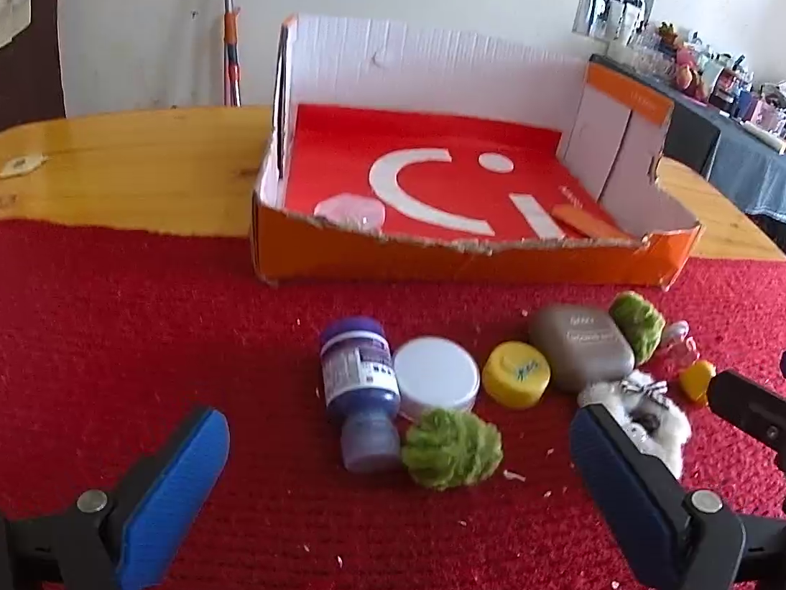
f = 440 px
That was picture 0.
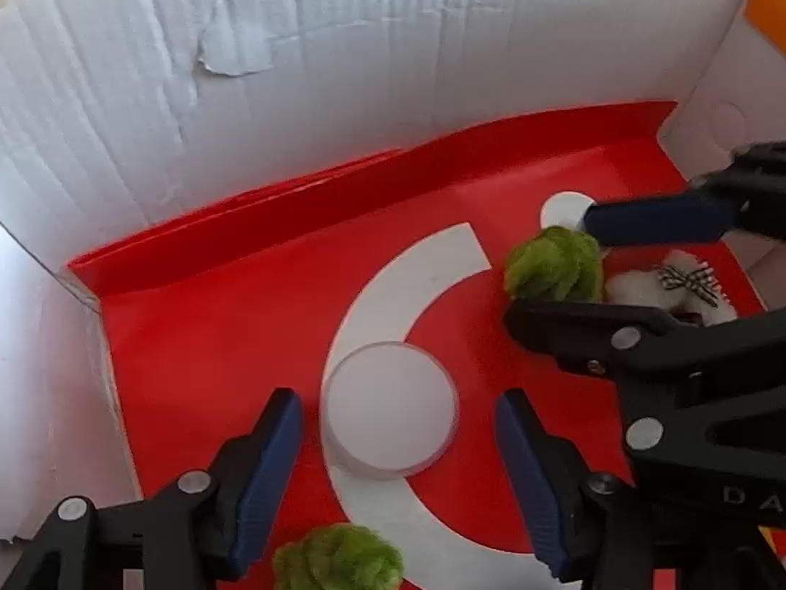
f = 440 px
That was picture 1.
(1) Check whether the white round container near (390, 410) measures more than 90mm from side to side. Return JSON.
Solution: {"answer": false}
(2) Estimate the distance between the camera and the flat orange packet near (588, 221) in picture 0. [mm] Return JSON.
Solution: {"answer_mm": 298}
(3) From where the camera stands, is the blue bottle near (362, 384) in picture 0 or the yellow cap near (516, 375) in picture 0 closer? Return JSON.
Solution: {"answer": "blue bottle"}
